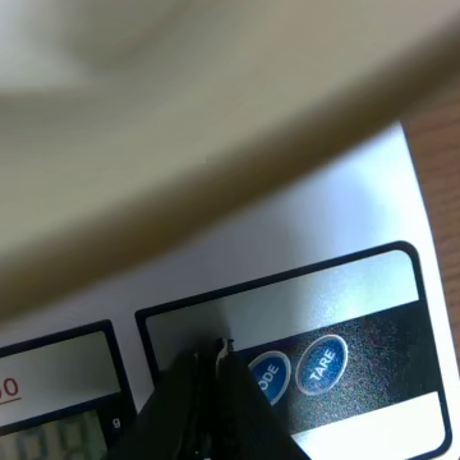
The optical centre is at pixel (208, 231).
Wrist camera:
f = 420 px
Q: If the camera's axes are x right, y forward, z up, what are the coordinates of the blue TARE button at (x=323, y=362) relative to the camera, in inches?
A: (1.1, 3.9, -1.2)
